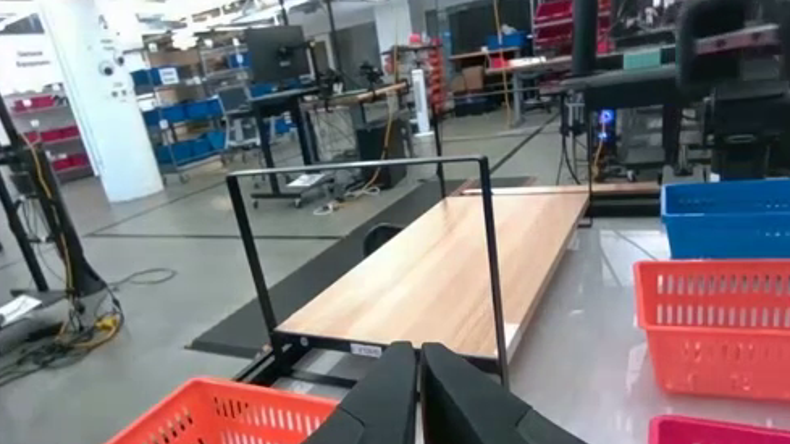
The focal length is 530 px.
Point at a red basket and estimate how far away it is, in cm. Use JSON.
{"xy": [750, 309], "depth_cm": 41.7}
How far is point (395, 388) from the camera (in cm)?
8.1
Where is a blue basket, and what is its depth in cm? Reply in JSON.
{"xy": [773, 218], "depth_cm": 46.2}
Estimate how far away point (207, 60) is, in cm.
409.8
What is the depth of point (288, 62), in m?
3.43
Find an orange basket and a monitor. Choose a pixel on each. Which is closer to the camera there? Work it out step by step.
Orange basket: pixel (223, 427), depth ≈ 36.2 cm
Monitor: pixel (277, 44), depth ≈ 336.4 cm
Comparison: 36.2 < 336.4
Answer: orange basket
